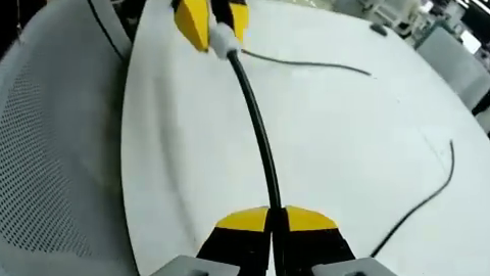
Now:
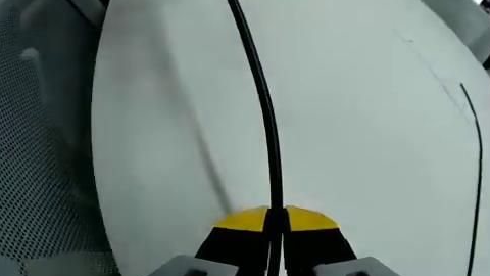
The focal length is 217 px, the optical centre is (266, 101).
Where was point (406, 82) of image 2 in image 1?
[388, 135]
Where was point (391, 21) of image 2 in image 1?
[383, 77]
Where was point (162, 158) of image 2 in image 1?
[184, 183]
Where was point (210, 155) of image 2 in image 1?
[221, 185]
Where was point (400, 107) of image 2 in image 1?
[378, 157]
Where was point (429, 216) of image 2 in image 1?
[396, 247]
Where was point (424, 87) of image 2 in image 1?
[404, 139]
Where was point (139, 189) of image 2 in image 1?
[163, 204]
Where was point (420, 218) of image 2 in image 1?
[386, 248]
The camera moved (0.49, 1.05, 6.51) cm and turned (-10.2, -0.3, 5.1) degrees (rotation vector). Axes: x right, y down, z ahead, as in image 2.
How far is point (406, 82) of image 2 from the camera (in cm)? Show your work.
In image 1: (388, 135)
Lens distortion: too large to triangulate
Depth by eye ≈ 31.2 cm
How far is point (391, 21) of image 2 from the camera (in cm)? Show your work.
In image 1: (383, 77)
Lens distortion: too large to triangulate
Depth by eye ≈ 45.9 cm
